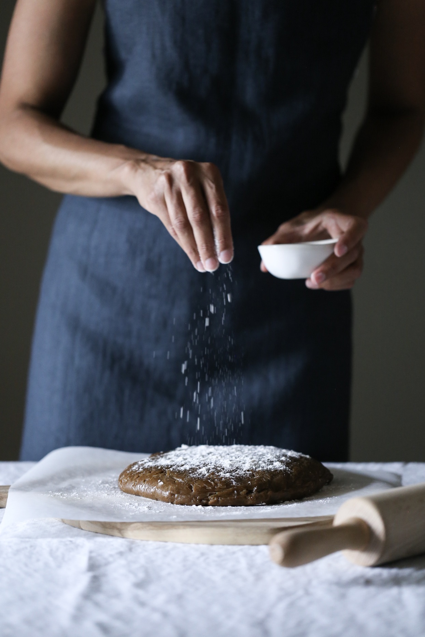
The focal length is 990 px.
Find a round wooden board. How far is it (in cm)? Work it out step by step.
Position in the image: (201, 528)
Edge pixels: (61, 521), (331, 523)
Size in pixels = √((331 - 61)² + (523 - 521)²) = 270 px
True size ≈ 23.4 cm
Depth = focal length × true size / size in pixels = 990 × 23.4 / 270 = 85.8 cm
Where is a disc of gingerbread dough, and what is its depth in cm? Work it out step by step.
Position in the image: (225, 475)
Edge pixels: (118, 479), (330, 475)
Size in pixels = √((330 - 118)² + (479 - 475)²) = 212 px
True size ≈ 20.8 cm
Depth = focal length × true size / size in pixels = 990 × 20.8 / 212 = 97.1 cm
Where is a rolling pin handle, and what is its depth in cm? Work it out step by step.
Position in the image: (317, 542)
Edge pixels: (270, 552), (369, 531)
Size in pixels = √((369 - 270)² + (552 - 531)²) = 101 px
True size ≈ 7.7 cm
Depth = focal length × true size / size in pixels = 990 × 7.7 / 101 = 75.5 cm
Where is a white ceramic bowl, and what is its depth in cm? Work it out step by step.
Position in the image: (296, 257)
Edge pixels: (264, 263), (333, 251)
Size in pixels = √((333 - 264)² + (263 - 251)²) = 70 px
True size ≈ 8.0 cm
Depth = focal length × true size / size in pixels = 990 × 8.0 / 70 = 113.1 cm
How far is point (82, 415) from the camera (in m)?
1.303
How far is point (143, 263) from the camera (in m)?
1.310
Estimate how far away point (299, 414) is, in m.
1.321
